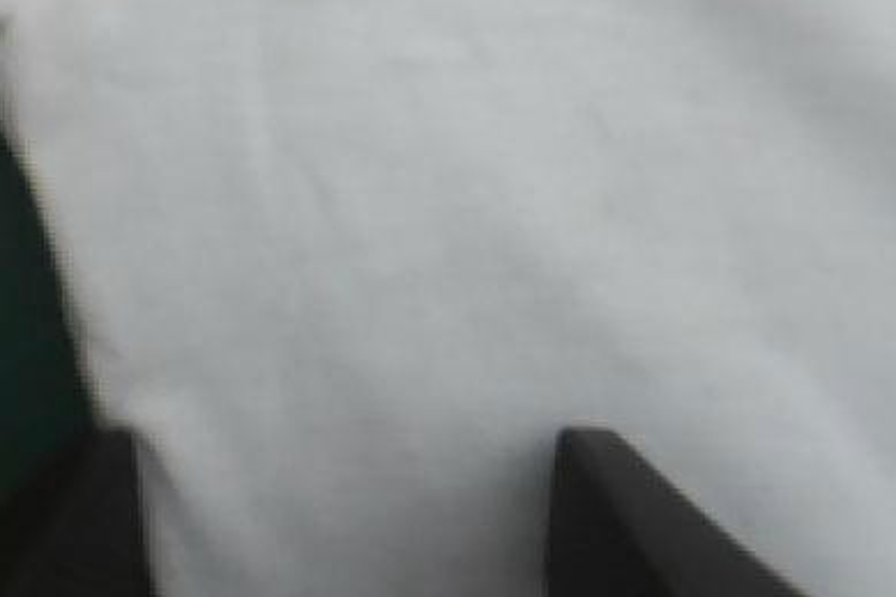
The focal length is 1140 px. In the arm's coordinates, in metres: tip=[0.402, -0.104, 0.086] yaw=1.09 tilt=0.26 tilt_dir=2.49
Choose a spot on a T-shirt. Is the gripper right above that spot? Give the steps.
T-shirt: at (484, 81)
Spot straight below the gripper: (355, 505)
Error right in the picture: about 0.015 m
Error up in the picture: about 0.044 m
Picture right, in the arm's axes = (cos(yaw), sin(yaw)) = (cos(1.09), sin(1.09)) = (0.462, 0.887)
Picture up, in the arm's axes = (-sin(yaw), cos(yaw)) = (-0.887, 0.462)
Move = error right * picture right + error up * picture up = 0.015 * (0.462, 0.887) + 0.044 * (-0.887, 0.462) = (-0.032, 0.034) m
New position = tip + move = (0.402, -0.104) + (-0.032, 0.034) = (0.370, -0.070) m
Distance to move = sqrt((-0.032)^2 + 0.034^2) = 0.047 m
Lined up (within 0.02 m)? 0.047 >= 0.02, so no
